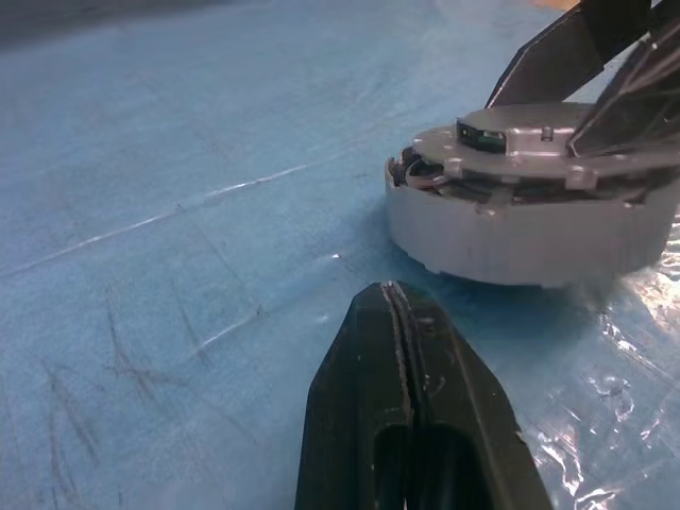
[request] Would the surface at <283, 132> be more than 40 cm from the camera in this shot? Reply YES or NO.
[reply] NO.
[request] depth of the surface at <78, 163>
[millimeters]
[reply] Around 213 mm.
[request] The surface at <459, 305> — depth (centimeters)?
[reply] Around 15.0 cm.
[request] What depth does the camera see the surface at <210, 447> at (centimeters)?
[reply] Around 11.6 cm.
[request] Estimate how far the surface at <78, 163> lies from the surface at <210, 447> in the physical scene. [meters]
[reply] Around 0.173 m.
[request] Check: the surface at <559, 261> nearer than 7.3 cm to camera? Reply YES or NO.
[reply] NO.
